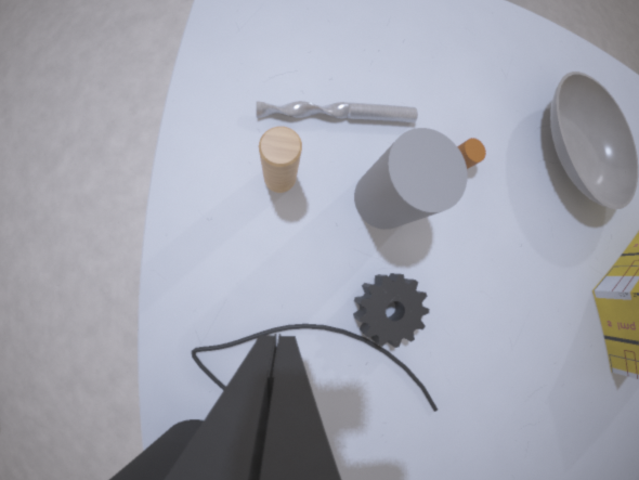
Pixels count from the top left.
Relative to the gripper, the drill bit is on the right.
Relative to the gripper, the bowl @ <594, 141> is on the right.
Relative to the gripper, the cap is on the right.
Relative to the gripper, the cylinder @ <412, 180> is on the right.
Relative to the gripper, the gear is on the right.
